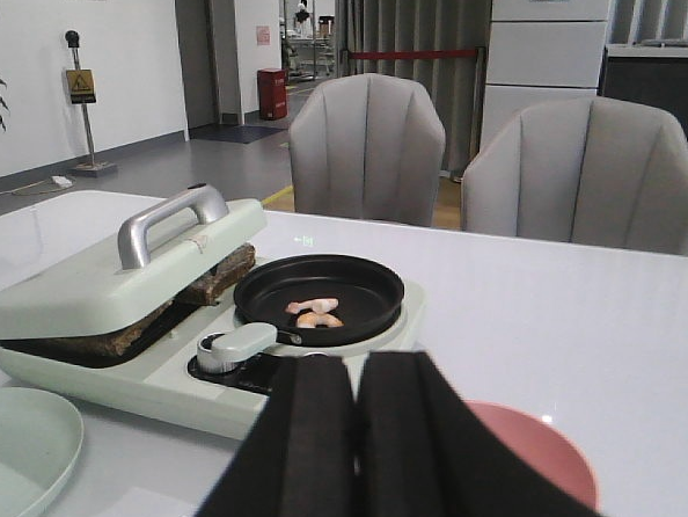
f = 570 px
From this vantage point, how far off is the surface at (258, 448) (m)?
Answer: 0.082 metres.
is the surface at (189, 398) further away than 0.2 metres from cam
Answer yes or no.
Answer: Yes.
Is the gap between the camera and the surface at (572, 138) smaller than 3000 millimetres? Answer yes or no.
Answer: Yes.
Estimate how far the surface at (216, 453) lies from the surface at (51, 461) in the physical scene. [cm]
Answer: 12.2 centimetres.
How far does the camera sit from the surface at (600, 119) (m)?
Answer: 1.259 metres.
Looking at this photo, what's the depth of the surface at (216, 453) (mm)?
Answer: 456 millimetres.
